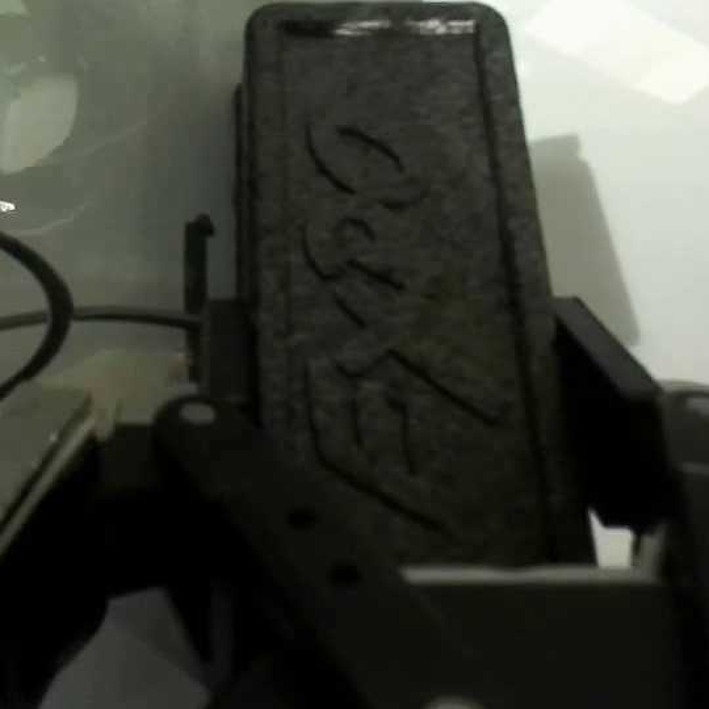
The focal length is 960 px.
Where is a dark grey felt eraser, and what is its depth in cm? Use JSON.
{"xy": [391, 259], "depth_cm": 16.1}
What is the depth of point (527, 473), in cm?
14.3
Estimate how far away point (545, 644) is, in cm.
8.8
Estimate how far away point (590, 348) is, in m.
0.144
